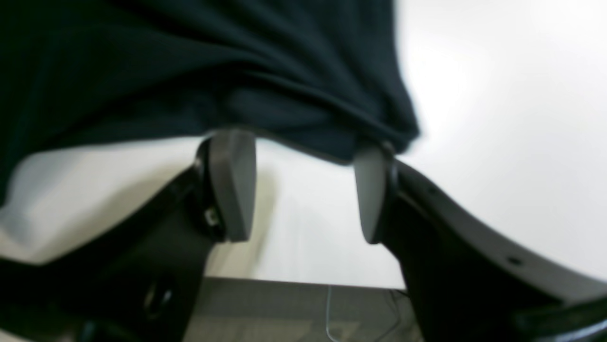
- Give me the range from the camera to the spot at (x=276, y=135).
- I'd estimate 6.2 in.
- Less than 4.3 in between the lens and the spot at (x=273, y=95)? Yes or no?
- no
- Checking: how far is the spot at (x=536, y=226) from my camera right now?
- The camera is 7.8 in from the spot at (x=536, y=226).
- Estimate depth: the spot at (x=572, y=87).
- 7.8 in.
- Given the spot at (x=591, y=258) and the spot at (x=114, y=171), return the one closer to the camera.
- The nearer one is the spot at (x=114, y=171).
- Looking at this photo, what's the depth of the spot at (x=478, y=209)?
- Somewhere near 7.4 in.
